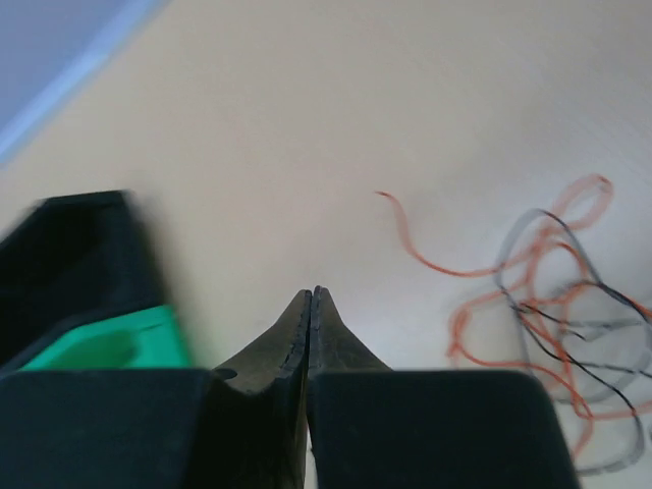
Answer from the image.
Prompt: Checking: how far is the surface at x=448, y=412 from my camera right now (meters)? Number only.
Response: 0.032

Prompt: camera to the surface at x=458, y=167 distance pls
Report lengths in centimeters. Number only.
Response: 27.3

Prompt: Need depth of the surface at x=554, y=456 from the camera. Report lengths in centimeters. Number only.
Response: 3.0

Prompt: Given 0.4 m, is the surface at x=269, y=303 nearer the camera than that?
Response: Yep

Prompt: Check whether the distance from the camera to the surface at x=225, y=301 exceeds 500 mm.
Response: Nope

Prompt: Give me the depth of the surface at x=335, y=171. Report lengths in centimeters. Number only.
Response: 30.5

